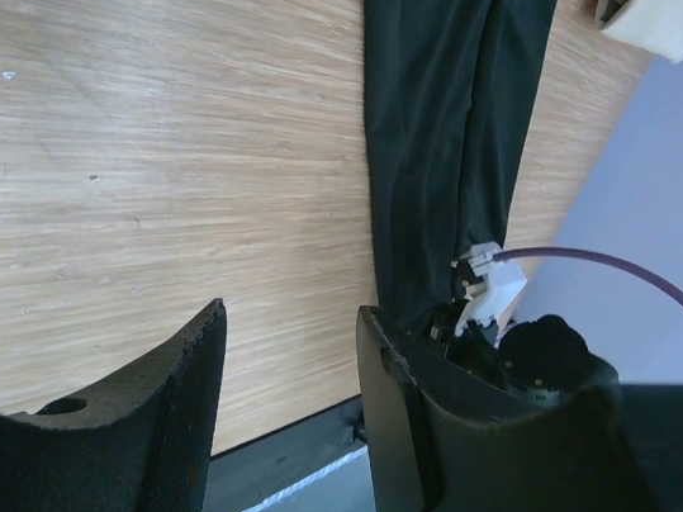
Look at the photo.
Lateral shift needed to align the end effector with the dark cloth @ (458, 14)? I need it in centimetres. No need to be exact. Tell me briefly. Best guess: 11 centimeters right.
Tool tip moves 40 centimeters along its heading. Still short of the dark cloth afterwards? no
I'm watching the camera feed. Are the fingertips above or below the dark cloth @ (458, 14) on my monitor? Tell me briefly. In the photo, the fingertips are below the dark cloth @ (458, 14).
